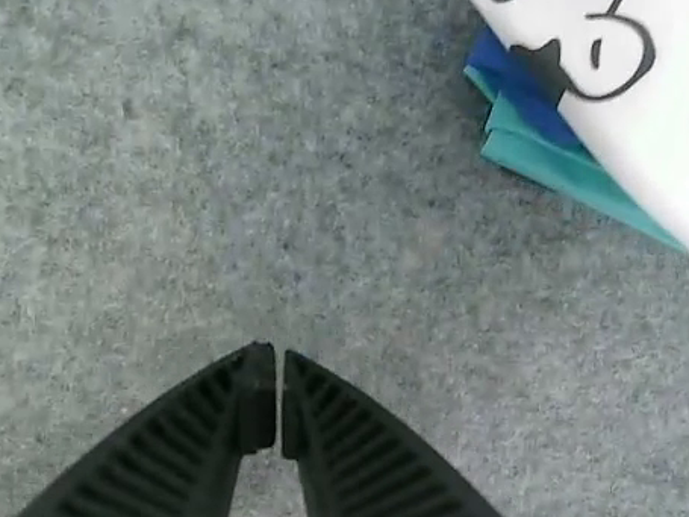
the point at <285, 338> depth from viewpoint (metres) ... 0.260
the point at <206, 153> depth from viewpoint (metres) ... 0.243
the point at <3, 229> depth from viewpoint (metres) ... 0.239
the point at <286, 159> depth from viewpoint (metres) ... 0.247
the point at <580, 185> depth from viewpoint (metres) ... 0.230
